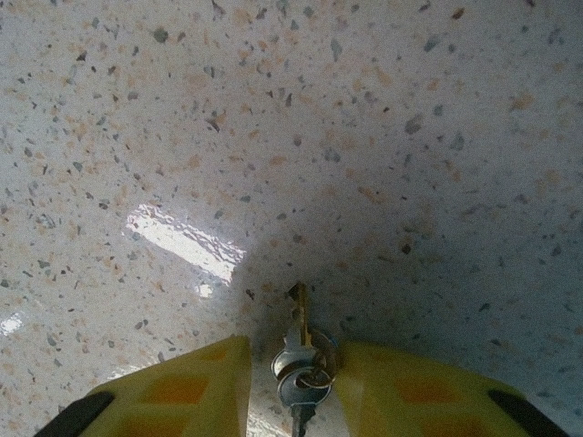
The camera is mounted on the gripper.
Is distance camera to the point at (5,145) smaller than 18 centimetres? Yep.
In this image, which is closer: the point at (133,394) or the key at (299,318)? The point at (133,394).
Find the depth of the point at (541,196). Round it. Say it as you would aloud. Seven centimetres.
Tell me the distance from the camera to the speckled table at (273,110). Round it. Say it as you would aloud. Eight centimetres.
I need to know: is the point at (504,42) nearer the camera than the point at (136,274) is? Yep.
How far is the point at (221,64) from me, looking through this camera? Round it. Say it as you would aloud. Eight centimetres.
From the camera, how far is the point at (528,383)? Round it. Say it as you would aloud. Eight centimetres.
